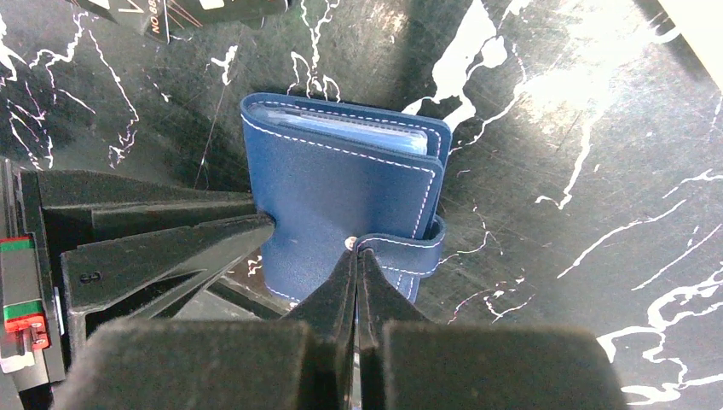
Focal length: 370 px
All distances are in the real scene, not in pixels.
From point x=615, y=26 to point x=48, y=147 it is 24.9 cm.
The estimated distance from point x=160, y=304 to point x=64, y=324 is 3.5 cm.
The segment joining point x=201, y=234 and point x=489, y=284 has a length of 13.0 cm.
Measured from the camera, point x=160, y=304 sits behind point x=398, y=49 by 2.9 cm.
